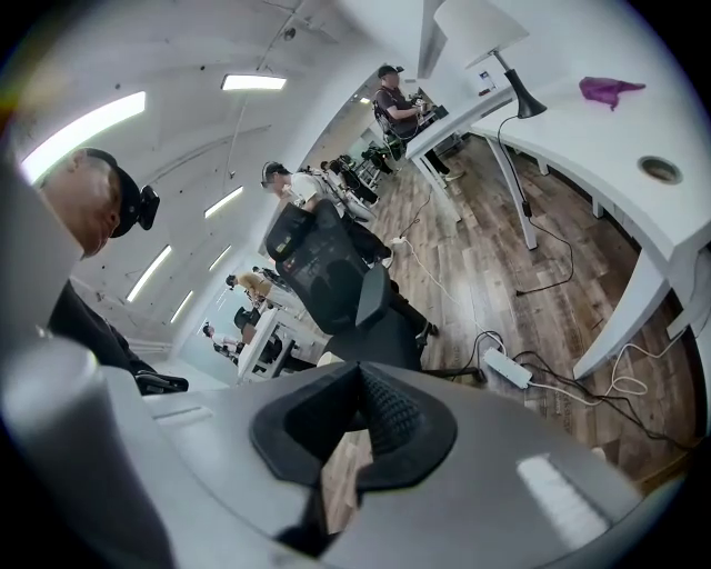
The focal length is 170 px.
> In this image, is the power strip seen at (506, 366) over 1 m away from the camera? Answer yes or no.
no
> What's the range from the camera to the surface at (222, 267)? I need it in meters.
4.39 m
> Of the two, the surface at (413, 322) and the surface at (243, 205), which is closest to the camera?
the surface at (413, 322)
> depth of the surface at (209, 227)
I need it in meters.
3.79 m
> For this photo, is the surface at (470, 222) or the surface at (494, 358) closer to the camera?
the surface at (494, 358)
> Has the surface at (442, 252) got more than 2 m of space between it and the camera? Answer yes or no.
no
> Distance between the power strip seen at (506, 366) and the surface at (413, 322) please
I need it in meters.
0.49 m
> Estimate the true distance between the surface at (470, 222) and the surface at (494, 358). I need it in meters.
1.12 m
